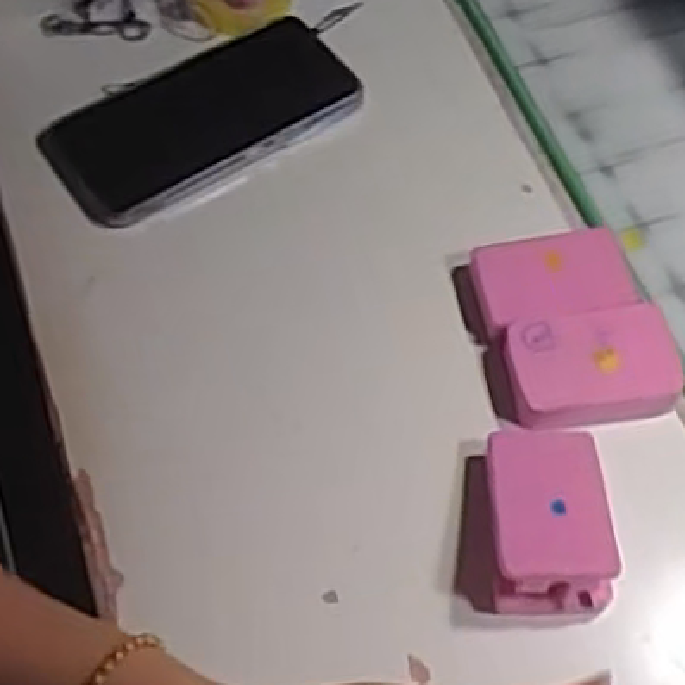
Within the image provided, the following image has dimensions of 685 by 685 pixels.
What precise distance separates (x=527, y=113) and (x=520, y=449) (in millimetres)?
194

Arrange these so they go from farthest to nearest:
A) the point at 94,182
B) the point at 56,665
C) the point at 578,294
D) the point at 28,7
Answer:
the point at 28,7 > the point at 94,182 > the point at 578,294 > the point at 56,665

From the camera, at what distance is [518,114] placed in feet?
1.809

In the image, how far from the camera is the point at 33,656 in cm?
35.5

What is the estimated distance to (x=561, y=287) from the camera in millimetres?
479

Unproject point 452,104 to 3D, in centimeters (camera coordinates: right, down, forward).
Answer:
(5.6, -12.0, 55.2)

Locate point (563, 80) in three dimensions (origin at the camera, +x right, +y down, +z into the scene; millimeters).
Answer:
(114, -135, 557)

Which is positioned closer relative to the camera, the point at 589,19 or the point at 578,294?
the point at 578,294

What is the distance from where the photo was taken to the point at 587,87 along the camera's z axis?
552mm

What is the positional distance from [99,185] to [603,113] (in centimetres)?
24.9

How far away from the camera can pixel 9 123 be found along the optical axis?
0.557 m

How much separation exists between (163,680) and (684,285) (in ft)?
0.946

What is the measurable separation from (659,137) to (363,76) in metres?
0.153

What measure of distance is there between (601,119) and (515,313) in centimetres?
13.1

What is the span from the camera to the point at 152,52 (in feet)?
1.882

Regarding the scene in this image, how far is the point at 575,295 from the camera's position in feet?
1.560

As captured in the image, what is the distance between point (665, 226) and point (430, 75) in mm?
146

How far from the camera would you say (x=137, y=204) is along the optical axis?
51.5 cm

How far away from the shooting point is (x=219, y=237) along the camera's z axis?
52.6 centimetres

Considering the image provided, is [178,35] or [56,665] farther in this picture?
[178,35]

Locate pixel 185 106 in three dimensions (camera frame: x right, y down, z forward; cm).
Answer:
(-7.7, -11.8, 55.3)

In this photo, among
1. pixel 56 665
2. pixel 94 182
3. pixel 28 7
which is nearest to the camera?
pixel 56 665

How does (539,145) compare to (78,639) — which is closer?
(78,639)
